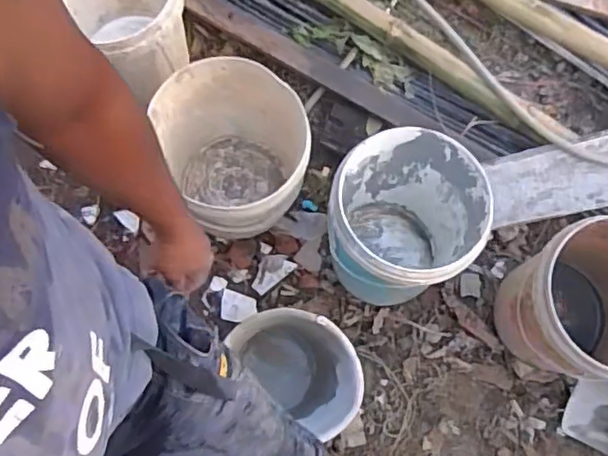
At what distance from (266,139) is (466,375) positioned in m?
0.744

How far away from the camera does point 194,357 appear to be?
2.119 ft

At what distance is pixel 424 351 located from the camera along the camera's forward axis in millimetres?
1415

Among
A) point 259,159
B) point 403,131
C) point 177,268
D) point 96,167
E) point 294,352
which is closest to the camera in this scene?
point 96,167

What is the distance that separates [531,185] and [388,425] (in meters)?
0.639

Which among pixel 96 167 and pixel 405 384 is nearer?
pixel 96 167

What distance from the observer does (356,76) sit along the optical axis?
1501 millimetres

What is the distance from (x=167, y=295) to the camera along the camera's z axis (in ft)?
2.211

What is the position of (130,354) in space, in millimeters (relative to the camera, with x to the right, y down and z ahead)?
(-160, 117, 571)

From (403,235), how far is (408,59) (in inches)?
17.15

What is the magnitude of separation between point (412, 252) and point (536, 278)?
1.177 feet

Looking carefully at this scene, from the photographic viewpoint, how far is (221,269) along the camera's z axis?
58.22 inches

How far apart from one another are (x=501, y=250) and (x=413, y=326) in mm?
292

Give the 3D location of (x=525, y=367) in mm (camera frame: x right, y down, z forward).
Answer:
(523, 329, 1401)

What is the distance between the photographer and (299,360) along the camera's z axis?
1352 mm

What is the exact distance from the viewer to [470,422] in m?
1.381

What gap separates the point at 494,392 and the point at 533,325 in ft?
0.975

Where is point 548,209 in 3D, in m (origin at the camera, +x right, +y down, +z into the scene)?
(0.566, -0.043, 1.381)

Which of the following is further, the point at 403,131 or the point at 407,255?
the point at 407,255

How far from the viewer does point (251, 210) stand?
1.180 meters

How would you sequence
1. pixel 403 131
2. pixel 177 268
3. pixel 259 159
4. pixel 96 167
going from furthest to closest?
pixel 259 159 → pixel 403 131 → pixel 177 268 → pixel 96 167

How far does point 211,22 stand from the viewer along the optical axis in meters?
1.551
